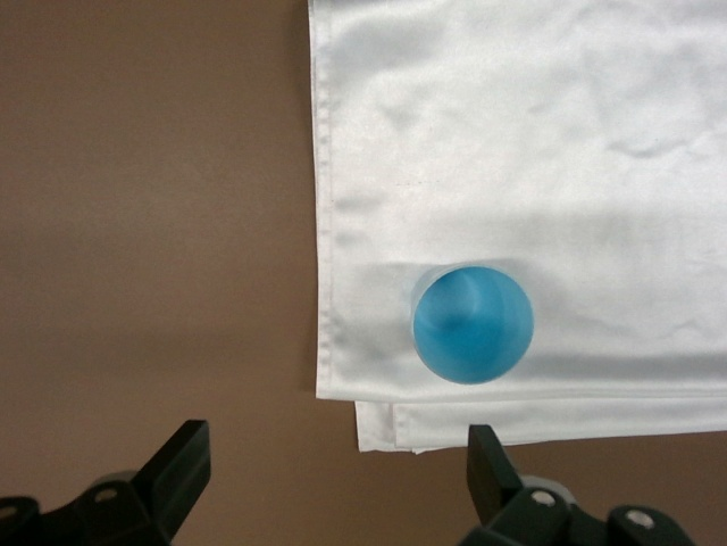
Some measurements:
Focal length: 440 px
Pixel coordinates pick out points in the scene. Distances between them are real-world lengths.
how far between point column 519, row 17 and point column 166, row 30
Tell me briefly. That's roughly 26.1 cm.
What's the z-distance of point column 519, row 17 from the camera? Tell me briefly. 31.9 cm, roughly.
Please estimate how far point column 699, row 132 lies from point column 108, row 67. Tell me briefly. Just about 45.4 cm.
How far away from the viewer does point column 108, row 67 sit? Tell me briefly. Close to 32.7 cm.
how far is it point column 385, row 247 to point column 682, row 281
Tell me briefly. Close to 24.1 cm.
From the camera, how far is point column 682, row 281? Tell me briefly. Depth: 35.1 cm.
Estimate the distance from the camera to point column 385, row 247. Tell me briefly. It's 34.5 cm away.
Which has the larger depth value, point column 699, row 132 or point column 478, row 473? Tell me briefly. I think point column 699, row 132.
